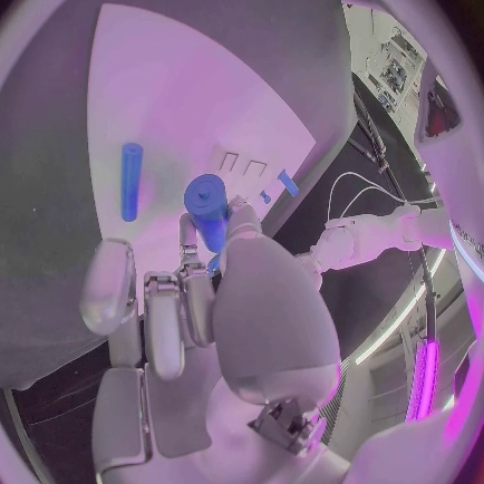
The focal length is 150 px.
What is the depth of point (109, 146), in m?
0.071
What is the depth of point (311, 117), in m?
0.192
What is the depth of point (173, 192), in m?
0.140
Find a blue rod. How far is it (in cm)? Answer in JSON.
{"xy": [131, 181], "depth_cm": 8.6}
